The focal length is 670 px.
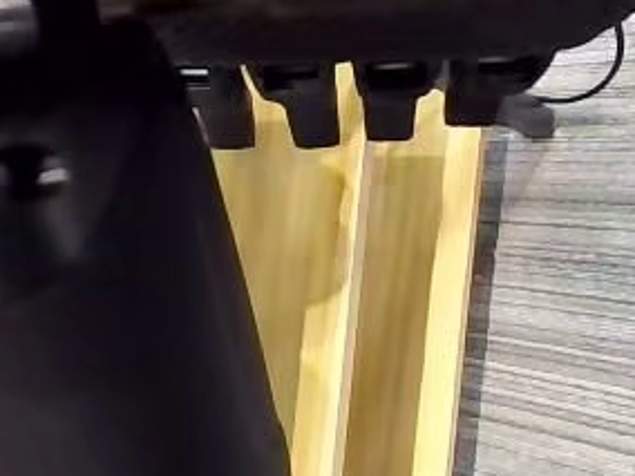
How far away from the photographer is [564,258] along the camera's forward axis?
23.13 inches

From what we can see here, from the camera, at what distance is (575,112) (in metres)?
0.587

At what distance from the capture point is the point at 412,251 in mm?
552

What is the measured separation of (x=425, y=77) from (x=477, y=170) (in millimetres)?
457

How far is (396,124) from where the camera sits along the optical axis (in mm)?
121

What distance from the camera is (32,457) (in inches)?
2.15

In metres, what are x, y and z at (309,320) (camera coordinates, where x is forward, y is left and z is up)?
(0.397, 0.004, -0.049)

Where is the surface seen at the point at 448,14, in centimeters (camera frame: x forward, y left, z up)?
(6.3, -1.2, 2.1)

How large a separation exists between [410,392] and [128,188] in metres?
0.524

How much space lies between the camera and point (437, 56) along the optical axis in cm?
7.4

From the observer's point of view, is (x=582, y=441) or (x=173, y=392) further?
(x=582, y=441)

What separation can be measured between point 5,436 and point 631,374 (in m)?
0.584

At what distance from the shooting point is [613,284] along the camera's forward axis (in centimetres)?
56.4

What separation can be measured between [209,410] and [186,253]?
0.015m

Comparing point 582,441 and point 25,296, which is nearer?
point 25,296

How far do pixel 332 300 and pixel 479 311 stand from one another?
0.277 metres

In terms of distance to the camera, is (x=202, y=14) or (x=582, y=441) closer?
(x=202, y=14)

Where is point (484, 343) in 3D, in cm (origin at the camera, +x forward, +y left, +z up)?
(62.3, -15.5, -9.7)

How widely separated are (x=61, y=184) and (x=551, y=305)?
1.934 feet

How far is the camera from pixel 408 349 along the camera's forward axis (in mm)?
555

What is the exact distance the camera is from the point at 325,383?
0.395 m
